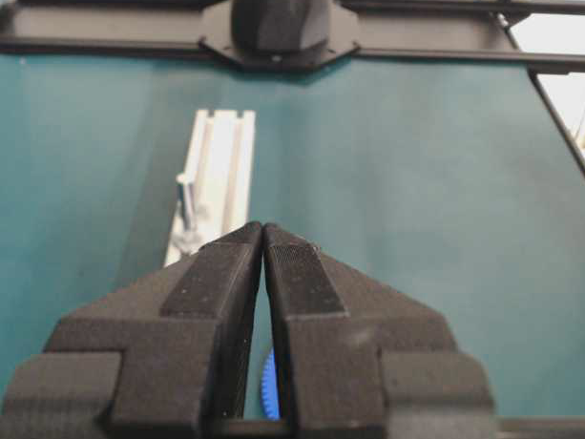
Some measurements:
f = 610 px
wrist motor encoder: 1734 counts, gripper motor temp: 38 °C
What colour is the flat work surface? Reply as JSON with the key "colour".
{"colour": "teal"}
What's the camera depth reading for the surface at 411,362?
About 89 millimeters from the camera.
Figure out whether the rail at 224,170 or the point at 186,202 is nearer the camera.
The point at 186,202, I think.
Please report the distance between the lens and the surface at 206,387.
Its depth is about 88 millimeters.
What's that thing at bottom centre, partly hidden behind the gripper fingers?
It looks like a gear, with teeth visible along its left edge.
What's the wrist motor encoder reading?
The wrist motor encoder reads 1734 counts.
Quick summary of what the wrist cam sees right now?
Two dark gripper fingers reach up from the bottom of the view over a flat teal work surface. A blue toothed part is partly hidden behind the fingers, and a pale grooved strip with a small metal piece on it lies to the upper left. A dark metal bar runs across the top, with a dark rounded part mounted on it.
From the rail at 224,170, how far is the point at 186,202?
Close to 116 millimeters.
